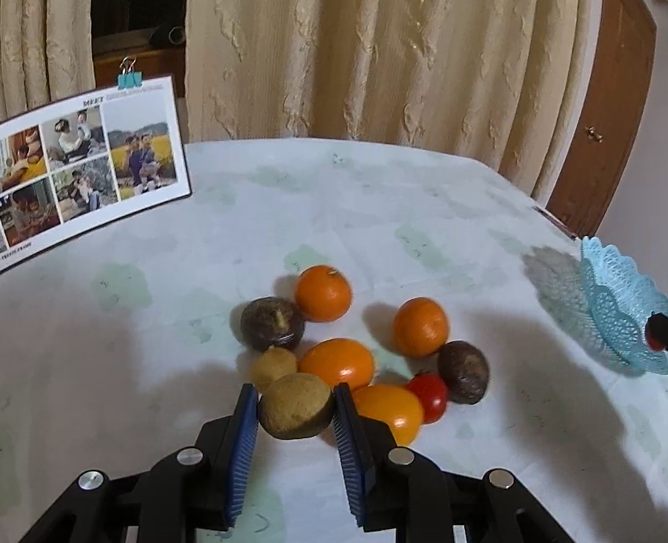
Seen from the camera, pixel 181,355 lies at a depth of 0.187 metres.
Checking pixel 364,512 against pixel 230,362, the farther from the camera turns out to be pixel 230,362.
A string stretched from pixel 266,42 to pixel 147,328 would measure 0.576 metres.
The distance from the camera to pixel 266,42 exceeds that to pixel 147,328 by 0.321 metres.
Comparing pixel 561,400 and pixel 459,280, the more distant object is pixel 459,280.
